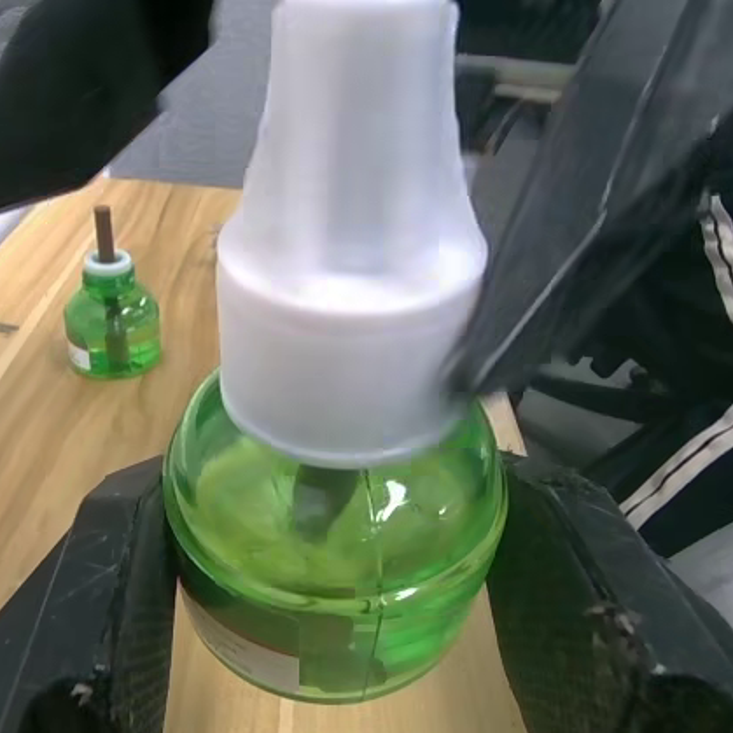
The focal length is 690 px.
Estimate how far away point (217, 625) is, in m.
0.080
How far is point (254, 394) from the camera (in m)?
0.064
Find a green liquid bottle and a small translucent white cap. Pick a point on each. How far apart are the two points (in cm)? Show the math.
Green liquid bottle: pixel (338, 611), depth ~ 7.3 cm
Small translucent white cap: pixel (350, 266), depth ~ 5.6 cm
Difference in the image plane ~ 3.3 cm
Depth difference = 7.3 - 5.6 = 1.7 cm
Straight-line distance = sqrt(difference in the image plane**2 + depth difference**2) = sqrt(3.3**2 + 1.7**2) = 3.7 cm
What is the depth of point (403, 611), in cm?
7.4
